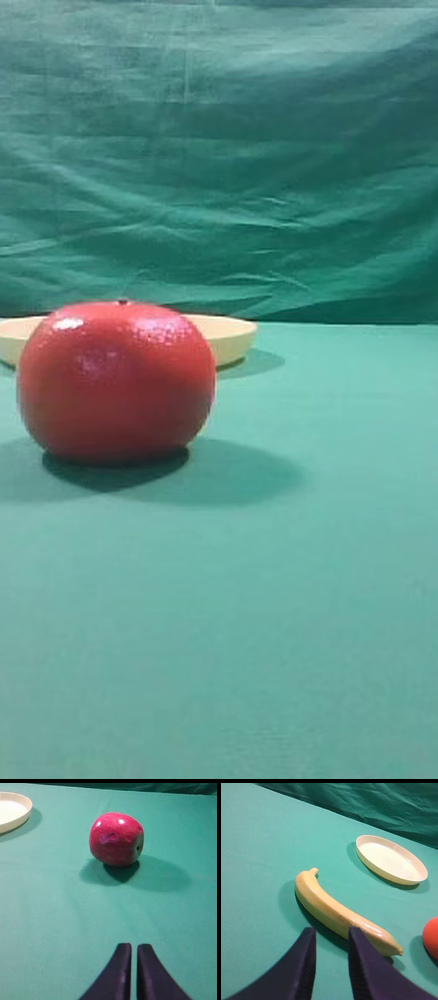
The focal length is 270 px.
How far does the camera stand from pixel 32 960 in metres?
0.286

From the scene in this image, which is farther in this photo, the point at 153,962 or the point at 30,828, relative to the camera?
the point at 30,828

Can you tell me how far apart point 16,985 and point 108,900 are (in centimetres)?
14.5

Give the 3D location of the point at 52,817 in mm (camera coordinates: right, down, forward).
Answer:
(-113, -152, 558)

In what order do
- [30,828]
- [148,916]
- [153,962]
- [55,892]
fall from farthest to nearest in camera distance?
[30,828] > [55,892] > [148,916] > [153,962]

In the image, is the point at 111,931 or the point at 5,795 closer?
the point at 111,931

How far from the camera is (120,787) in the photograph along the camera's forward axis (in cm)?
71.0

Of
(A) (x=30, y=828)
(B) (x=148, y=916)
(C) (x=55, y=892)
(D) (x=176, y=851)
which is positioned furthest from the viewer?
(A) (x=30, y=828)

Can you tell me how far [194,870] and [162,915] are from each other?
113 mm

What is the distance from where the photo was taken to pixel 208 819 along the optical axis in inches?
21.14

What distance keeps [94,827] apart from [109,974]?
12.26 inches

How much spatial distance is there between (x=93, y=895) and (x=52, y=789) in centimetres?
43.1

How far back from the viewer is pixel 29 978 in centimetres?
27.0

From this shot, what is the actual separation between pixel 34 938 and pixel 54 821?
0.300 meters

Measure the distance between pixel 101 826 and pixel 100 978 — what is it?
1.002ft

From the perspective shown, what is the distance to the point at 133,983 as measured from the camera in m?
0.261

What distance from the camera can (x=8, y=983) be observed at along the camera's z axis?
267mm

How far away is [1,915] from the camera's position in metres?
0.339

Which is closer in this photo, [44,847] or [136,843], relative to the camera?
[136,843]

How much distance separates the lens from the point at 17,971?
0.908 ft

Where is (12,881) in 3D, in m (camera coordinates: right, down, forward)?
(-0.134, -0.014, 0.392)

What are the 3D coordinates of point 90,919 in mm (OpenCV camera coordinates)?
(-22, 34, 327)

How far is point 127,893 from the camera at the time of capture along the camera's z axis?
1.191 ft
